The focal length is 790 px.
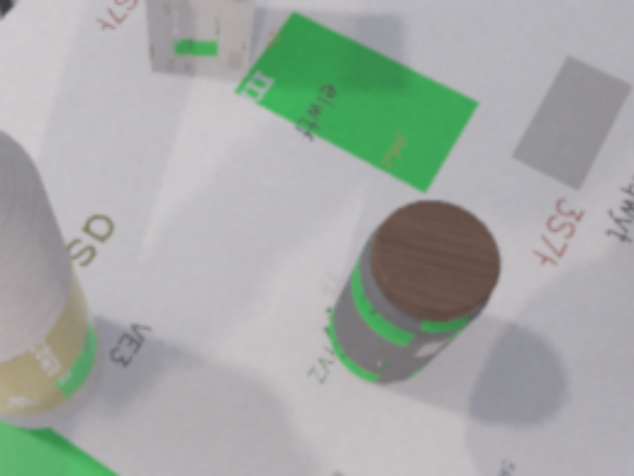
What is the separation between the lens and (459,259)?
42.3 centimetres

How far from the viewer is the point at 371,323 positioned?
0.450m

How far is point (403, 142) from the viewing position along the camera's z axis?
61.5 centimetres

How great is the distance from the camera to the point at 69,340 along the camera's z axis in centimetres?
39.6

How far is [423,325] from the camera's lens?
16.74 inches

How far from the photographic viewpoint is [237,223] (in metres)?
0.569
